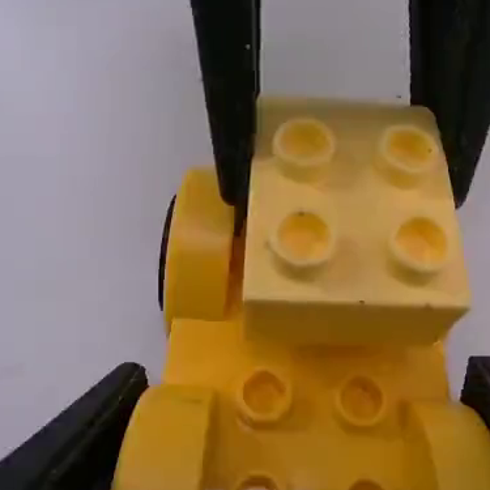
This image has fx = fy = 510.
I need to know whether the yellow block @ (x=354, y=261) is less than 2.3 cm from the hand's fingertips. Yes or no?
no
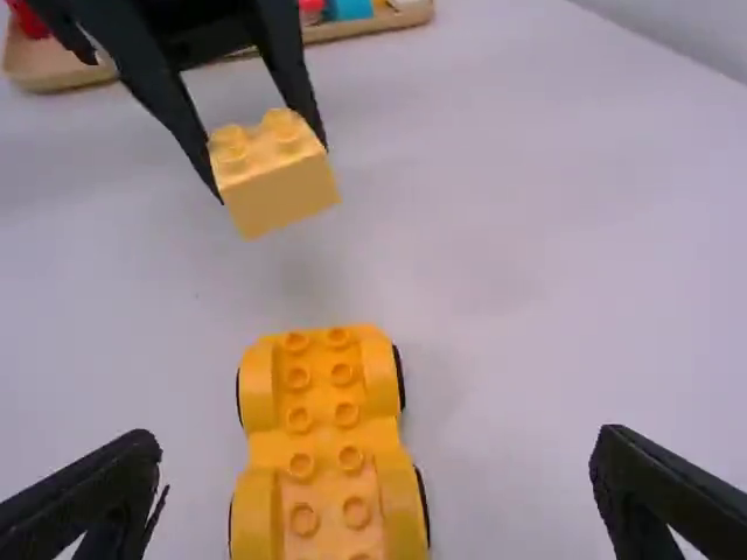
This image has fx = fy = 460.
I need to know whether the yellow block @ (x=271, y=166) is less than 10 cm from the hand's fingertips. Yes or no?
yes
